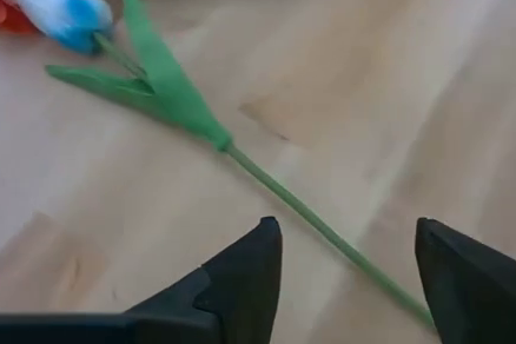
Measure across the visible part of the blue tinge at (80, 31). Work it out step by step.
True size ≈ 2.3 cm
Edges: (71, 49), (93, 8)
Apparent size = sqrt((93 - 71)^2 + (49 - 8)^2) = 47 px
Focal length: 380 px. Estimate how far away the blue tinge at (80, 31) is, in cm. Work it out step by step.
Distance from the camera = focal length * true size / apparent size = 380 * 2.3 / 47 = 18.6 cm
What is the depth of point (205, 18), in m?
0.22
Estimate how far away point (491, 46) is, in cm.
23.3
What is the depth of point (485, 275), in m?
0.07
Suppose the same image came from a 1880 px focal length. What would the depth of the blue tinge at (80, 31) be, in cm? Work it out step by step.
Distance from the camera = focal length * true size / apparent size = 1880 * 2.3 / 47 = 92.0 cm
